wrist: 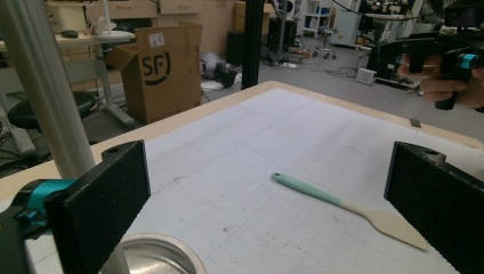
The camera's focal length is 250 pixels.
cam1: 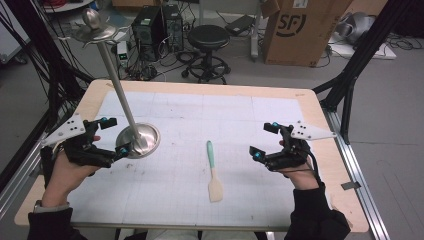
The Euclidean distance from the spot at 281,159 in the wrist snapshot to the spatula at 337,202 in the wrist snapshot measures 13 centimeters.
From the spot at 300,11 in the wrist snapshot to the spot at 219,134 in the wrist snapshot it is 447 centimeters.
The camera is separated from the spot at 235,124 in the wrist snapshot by 55 centimeters.
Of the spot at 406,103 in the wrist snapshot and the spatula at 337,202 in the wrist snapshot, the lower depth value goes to the spatula at 337,202 in the wrist snapshot.
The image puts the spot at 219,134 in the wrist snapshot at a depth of 51 centimeters.
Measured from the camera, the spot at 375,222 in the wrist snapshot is 33 centimeters away.
